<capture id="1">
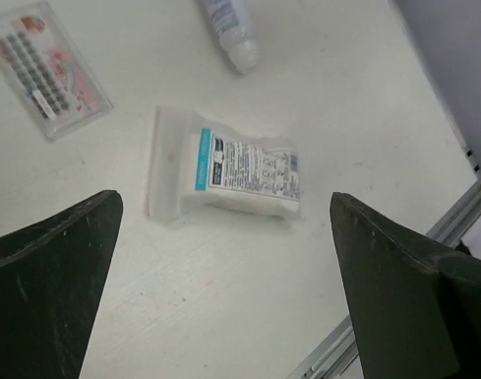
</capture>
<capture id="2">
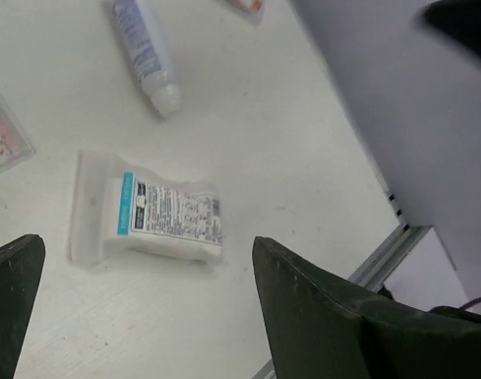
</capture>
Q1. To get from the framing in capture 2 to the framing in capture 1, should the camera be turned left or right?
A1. left

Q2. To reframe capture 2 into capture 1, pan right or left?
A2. left

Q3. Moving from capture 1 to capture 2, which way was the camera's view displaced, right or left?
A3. right

